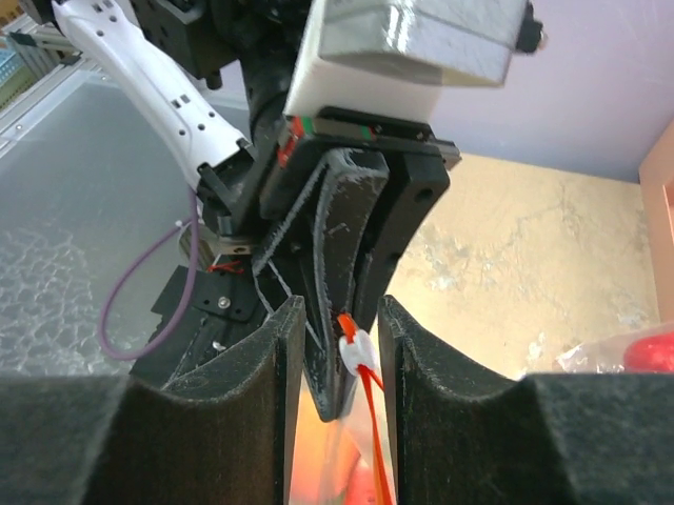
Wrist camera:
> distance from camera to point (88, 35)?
14.2 in.
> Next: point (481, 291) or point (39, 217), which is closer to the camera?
Point (481, 291).
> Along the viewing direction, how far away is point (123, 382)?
1.3 in.
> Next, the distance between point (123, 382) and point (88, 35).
17.3 in.
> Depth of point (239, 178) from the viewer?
15.3 in.
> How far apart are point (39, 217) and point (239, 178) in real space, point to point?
14.3 in.
